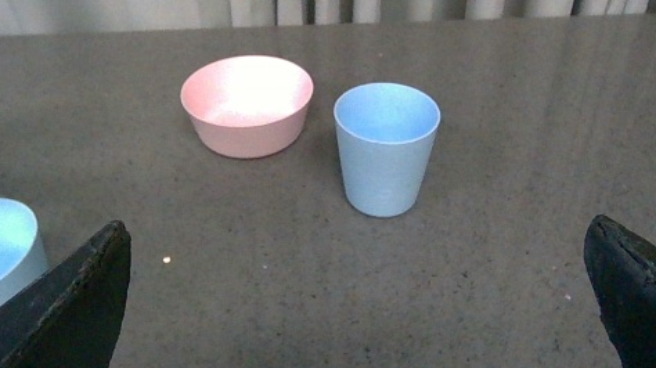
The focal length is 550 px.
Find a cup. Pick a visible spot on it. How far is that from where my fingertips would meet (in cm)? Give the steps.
Where the fingertips would meet: pixel (353, 234), depth ≈ 10.0 cm
Cup: pixel (388, 121), depth ≈ 44.7 cm
Forward = object depth - fingertip depth = 44.7 - 10.0 = 34.7 cm
Right of the fingertips ≈ 5.5 cm
Down from the fingertips ≈ -1.4 cm
Straight-line distance = √(forward² + right² + down²) = √(34.7² + 5.5² + (-1.4)²) = 35.2 cm
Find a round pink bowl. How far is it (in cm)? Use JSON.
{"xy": [247, 103], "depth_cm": 56.0}
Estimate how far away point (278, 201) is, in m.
0.448
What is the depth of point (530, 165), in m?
0.482
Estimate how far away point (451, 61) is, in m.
0.645
